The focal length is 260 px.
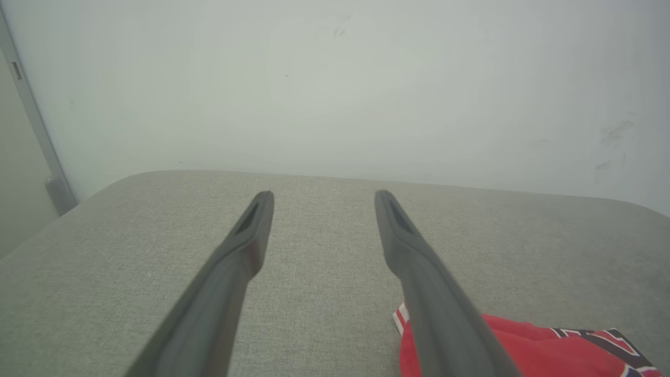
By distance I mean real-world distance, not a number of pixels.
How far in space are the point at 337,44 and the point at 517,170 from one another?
1.828 ft

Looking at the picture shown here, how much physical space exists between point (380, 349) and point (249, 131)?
21.50 inches

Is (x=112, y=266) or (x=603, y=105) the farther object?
(x=603, y=105)

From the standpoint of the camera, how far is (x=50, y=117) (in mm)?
613

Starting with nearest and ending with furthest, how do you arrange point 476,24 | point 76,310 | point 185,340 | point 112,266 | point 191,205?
point 185,340 → point 76,310 → point 112,266 → point 191,205 → point 476,24

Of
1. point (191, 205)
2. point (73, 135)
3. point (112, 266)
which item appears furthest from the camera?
point (73, 135)

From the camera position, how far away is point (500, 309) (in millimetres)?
244

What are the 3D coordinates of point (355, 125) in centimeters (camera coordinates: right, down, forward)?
(5.2, -12.6, 61.5)

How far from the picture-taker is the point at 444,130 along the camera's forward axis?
621 millimetres

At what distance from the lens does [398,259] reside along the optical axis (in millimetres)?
79

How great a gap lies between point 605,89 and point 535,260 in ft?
1.845

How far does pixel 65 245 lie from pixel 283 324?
28.7 centimetres

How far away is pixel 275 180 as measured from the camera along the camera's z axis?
1.515ft

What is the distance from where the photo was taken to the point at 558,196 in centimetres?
48.2

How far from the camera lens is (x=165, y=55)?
1.801 ft

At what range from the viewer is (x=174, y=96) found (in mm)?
589

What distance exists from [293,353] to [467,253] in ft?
0.753

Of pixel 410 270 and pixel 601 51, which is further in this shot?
pixel 601 51

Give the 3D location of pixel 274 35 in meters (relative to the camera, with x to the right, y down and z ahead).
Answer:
(-0.121, -0.294, 0.531)

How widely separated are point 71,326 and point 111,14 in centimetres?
60.7

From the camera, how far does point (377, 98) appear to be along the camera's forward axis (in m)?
0.587

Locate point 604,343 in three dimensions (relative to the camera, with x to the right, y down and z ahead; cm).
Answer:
(21.4, 13.1, 18.6)

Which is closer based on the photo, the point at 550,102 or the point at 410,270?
the point at 410,270
